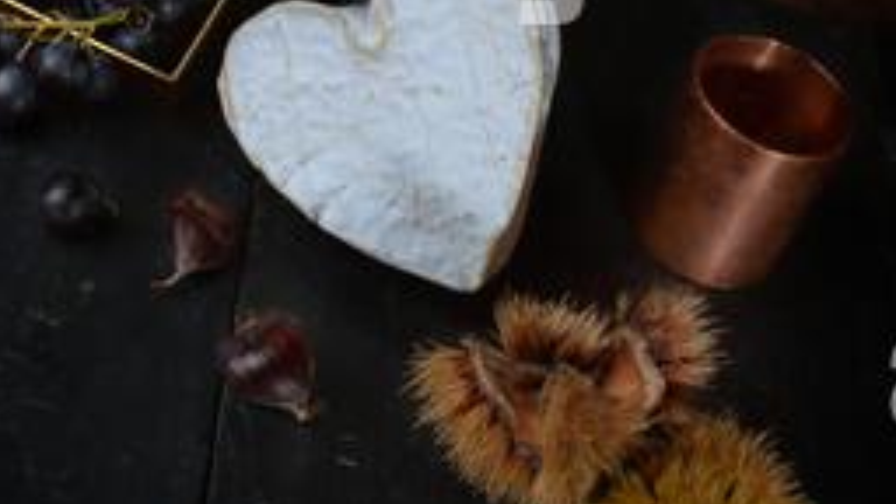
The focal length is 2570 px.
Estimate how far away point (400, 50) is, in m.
0.76
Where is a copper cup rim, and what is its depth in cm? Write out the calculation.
Position in the image: (785, 54)
Endpoints: (698, 50), (848, 141)
Apparent span = √((848 − 698)² + (141 − 50)²) = 175 px
True span ≈ 5.0 cm
Depth = focal length × true span ÷ apparent span = 2570 × 5.0 ÷ 175 = 73.4 cm
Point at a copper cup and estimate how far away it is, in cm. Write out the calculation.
Position in the image: (743, 159)
Endpoints: (687, 278), (792, 50)
Apparent span = √((792 − 687)² + (278 − 50)²) = 251 px
True span ≈ 7.5 cm
Depth = focal length × true span ÷ apparent span = 2570 × 7.5 ÷ 251 = 76.8 cm
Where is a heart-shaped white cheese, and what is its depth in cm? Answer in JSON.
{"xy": [407, 103], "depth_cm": 75.1}
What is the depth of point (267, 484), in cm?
72.1
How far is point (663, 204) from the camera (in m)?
0.78
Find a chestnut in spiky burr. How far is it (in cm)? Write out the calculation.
Position in the image: (558, 397)
Endpoints: (439, 442), (708, 330)
Apparent span = √((708 − 439)² + (442 − 330)²) = 291 px
True span ≈ 8.2 cm
Depth = focal length × true span ÷ apparent span = 2570 × 8.2 ÷ 291 = 72.4 cm
